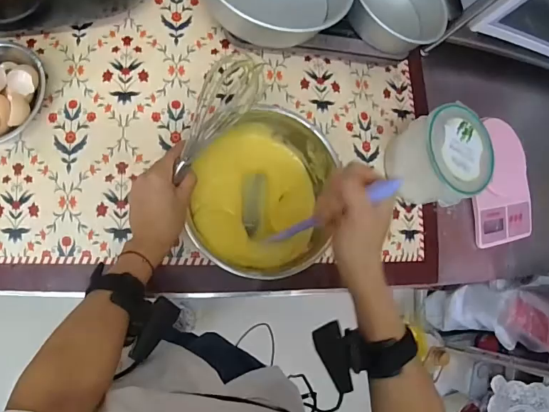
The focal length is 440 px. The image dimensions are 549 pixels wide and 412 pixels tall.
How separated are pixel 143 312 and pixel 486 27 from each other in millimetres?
692

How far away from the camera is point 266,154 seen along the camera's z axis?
1.958 feet

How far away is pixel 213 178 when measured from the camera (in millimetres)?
571

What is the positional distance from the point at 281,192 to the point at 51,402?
406mm

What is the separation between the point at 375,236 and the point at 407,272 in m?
0.340

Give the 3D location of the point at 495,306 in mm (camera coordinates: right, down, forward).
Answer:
(691, 293, 1193)

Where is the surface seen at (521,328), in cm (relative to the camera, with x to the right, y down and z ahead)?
(73.5, 33.6, 108.4)

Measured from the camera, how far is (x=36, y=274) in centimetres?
50.4

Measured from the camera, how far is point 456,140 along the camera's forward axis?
557mm

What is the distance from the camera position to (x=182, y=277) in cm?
57.6

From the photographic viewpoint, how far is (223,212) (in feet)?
1.797

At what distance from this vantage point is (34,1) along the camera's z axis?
19.93 inches

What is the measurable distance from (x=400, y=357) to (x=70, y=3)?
60.8cm

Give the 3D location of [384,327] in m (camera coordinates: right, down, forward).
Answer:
(0.100, 0.104, 0.368)

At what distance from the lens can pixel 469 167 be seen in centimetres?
55.9

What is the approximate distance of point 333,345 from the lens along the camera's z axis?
40.1 centimetres
